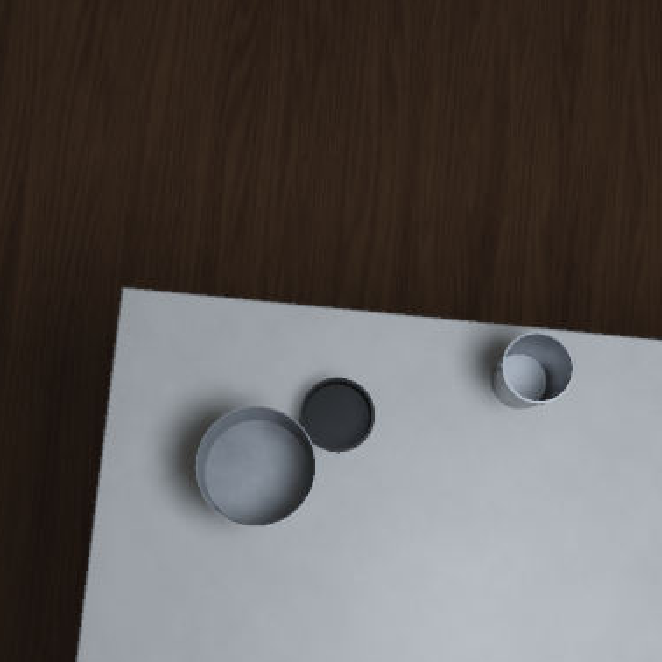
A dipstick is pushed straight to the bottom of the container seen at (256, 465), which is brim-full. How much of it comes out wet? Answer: approx. 8 centimeters
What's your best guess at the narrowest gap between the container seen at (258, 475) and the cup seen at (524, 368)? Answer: approx. 18 centimeters
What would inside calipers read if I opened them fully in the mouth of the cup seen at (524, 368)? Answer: approx. 6 centimeters
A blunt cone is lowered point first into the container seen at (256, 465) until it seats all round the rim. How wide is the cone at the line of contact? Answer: approx. 11 centimeters
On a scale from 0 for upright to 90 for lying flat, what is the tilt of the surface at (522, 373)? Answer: approx. 90 degrees
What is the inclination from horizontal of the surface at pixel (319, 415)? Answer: approx. 0 degrees
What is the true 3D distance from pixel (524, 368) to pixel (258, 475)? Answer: approx. 28 centimeters
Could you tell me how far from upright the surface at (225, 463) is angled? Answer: approx. 90 degrees
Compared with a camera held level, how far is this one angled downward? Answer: approx. 78 degrees
